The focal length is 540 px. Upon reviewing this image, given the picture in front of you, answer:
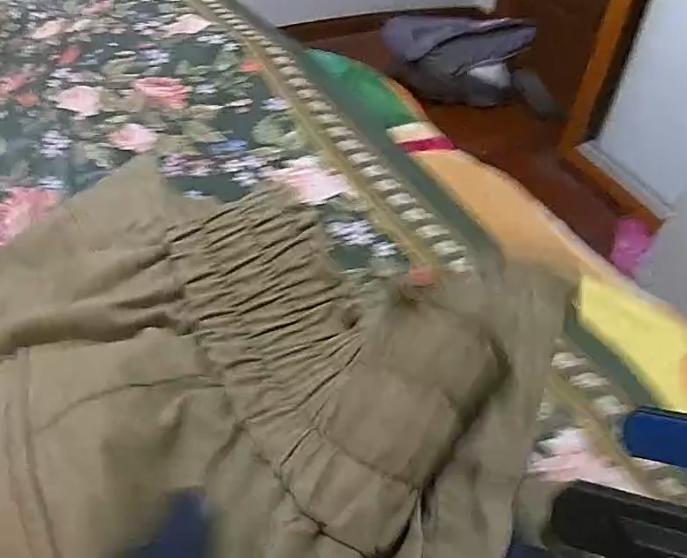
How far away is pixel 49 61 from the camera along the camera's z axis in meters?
0.49

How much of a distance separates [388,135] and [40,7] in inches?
20.91

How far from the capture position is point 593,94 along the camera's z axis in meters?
1.23

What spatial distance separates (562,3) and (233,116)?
6.419ft

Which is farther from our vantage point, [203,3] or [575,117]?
[575,117]

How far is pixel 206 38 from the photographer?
49.2 cm

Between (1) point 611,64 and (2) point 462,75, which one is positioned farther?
(2) point 462,75

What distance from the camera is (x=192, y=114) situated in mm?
426

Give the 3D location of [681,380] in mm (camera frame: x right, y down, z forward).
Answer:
(201, 53, 274)

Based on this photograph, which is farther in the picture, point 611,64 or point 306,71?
point 611,64

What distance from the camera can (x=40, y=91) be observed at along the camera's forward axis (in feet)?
1.30

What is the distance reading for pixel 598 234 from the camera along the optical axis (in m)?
1.21

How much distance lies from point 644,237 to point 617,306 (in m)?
1.04

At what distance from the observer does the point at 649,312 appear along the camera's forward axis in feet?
1.05

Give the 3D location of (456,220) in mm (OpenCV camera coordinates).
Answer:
(80, -43, 380)

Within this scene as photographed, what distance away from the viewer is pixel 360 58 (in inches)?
69.33

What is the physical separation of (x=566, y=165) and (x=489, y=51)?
0.40 m

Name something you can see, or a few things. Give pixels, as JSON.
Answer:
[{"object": "floral bedspread", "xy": [2, 86]}]
